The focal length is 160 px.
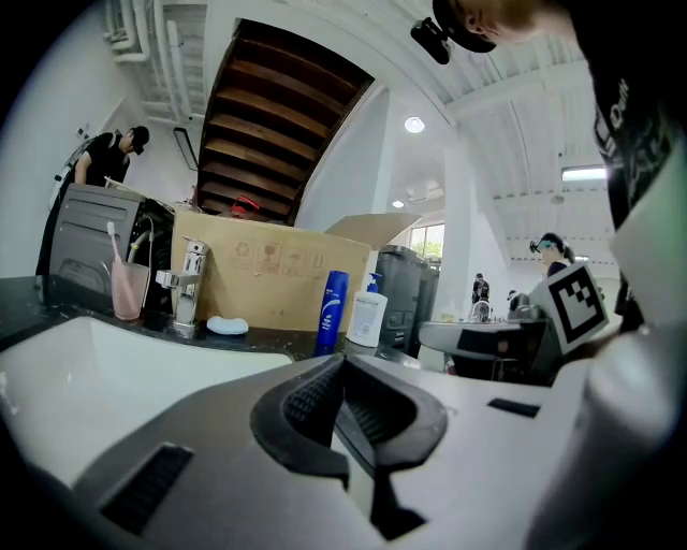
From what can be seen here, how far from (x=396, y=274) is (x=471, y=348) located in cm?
101.1

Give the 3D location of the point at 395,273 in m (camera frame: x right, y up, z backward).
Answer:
(0.358, 0.010, -1.083)

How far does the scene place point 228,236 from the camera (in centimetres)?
31.2

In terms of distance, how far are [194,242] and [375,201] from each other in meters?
0.815

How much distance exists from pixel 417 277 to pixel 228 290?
126.6 centimetres

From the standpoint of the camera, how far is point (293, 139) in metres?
1.422

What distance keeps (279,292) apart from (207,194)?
2.451 meters

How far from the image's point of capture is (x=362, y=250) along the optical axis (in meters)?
0.470

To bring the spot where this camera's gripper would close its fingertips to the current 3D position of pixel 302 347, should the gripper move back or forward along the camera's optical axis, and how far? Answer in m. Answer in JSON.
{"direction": "forward", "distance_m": 0.225}

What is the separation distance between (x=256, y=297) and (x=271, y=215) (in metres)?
2.293

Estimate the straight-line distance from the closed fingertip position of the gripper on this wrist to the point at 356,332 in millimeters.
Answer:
338

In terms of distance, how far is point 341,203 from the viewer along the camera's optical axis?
1.156 metres

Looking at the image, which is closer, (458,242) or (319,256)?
(319,256)

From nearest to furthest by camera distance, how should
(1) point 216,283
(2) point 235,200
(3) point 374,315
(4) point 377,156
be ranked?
1. (1) point 216,283
2. (3) point 374,315
3. (4) point 377,156
4. (2) point 235,200

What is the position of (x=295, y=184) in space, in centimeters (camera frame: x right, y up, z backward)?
(-61.6, 117.2, -189.4)

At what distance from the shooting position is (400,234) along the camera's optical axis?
0.527 metres

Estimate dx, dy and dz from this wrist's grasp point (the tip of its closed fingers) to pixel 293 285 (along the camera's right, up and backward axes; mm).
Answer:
(-134, 27, -288)

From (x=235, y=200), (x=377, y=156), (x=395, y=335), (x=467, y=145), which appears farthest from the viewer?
(x=235, y=200)

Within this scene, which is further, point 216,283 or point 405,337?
point 405,337

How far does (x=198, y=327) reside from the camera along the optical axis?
265mm

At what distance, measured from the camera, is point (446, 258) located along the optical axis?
4.115ft

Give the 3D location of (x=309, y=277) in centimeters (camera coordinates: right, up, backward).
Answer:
(-8.7, -0.7, -41.2)

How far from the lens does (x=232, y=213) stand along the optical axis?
60.6 centimetres

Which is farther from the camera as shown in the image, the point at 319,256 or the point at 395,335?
the point at 395,335

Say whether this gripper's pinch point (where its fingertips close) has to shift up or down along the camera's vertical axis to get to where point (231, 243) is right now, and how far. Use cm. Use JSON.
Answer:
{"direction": "up", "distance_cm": 12.4}

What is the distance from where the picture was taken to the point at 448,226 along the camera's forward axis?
1280 millimetres

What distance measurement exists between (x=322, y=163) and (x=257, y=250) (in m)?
2.208
